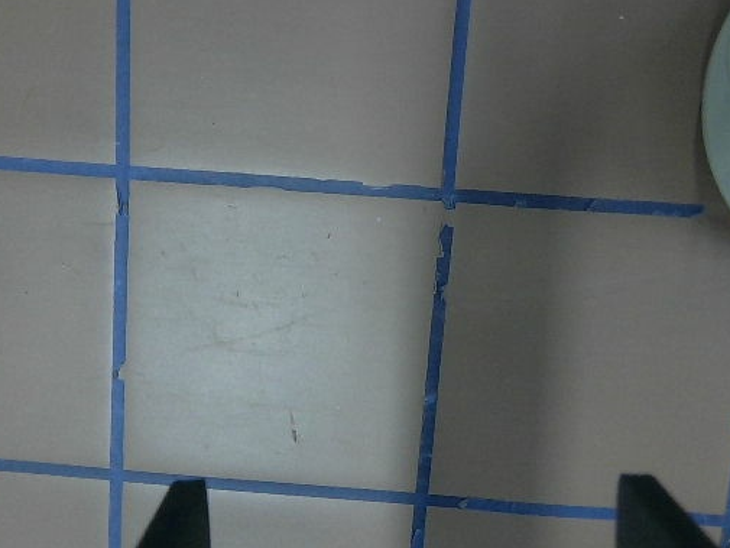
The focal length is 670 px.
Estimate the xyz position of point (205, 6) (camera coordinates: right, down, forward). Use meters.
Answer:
(-0.112, -0.188, 0.463)

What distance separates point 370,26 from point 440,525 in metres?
0.380

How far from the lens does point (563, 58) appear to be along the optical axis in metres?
0.467

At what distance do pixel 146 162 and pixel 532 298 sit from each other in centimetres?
30.0

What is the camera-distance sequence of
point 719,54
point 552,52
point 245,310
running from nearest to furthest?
point 719,54
point 552,52
point 245,310

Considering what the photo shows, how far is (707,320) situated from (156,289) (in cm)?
40.9

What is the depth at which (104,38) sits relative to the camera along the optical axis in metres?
0.468

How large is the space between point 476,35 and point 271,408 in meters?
0.313

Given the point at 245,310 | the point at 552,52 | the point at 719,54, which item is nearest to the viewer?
the point at 719,54

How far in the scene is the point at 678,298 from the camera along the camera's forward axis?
497mm

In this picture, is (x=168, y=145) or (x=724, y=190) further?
(x=168, y=145)

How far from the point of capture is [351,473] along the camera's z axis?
0.525 metres

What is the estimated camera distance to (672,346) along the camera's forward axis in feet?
1.651

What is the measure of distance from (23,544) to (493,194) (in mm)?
461

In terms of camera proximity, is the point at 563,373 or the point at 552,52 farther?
the point at 563,373

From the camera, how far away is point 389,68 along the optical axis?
469 mm

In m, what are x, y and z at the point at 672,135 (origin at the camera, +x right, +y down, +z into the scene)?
(0.218, -0.098, 0.475)

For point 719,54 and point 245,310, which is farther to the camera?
point 245,310

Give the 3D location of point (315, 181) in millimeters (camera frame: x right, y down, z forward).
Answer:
(-36, -67, 484)

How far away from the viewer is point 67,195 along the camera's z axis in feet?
1.603

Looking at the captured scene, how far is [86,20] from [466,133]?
0.281m

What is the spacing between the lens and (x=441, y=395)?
51.2 centimetres

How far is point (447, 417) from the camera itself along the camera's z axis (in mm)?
515
